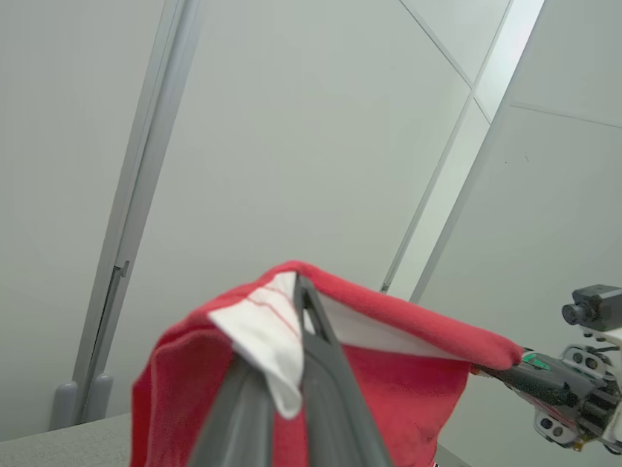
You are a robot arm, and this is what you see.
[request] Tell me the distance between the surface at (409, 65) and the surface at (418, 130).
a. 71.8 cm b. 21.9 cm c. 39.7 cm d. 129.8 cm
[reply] b
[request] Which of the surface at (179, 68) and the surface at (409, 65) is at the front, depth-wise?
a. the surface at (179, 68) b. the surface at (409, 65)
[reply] a
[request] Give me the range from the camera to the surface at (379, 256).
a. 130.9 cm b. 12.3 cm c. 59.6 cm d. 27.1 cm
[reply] a
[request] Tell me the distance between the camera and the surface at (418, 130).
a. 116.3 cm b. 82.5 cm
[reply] a
